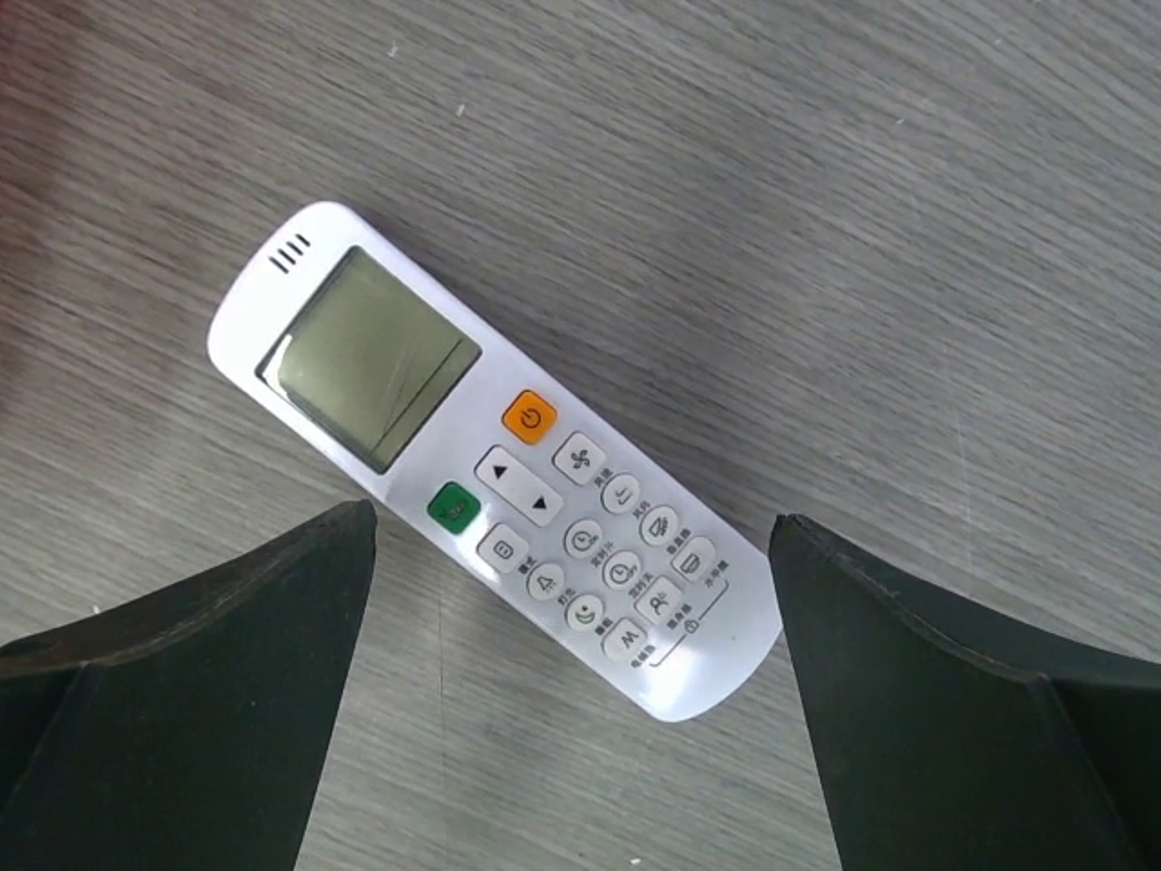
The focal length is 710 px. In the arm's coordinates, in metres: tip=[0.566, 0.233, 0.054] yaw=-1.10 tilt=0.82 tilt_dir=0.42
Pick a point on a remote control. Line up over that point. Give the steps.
Remote control: at (349, 343)
Going straight down, the gripper lands at: (569, 515)
Error right in the picture ≈ -0.047 m
Error up in the picture ≈ 0.037 m
Picture right, in the arm's axes = (cos(yaw), sin(yaw)) = (cos(-1.10), sin(-1.10)) = (0.454, -0.891)
Picture up, in the arm's axes = (-sin(yaw), cos(yaw)) = (0.891, 0.454)
Move = error right × picture right + error up × picture up = -0.047 × (0.454, -0.891) + 0.037 × (0.891, 0.454) = (0.012, 0.059) m
Target = tip + move = (0.566, 0.233) + (0.012, 0.059) = (0.578, 0.292) m
Distance to move = √(0.012² + 0.059²) = 0.060 m
Lined up already (within 0.02 m)? 0.060 ≥ 0.02, so no
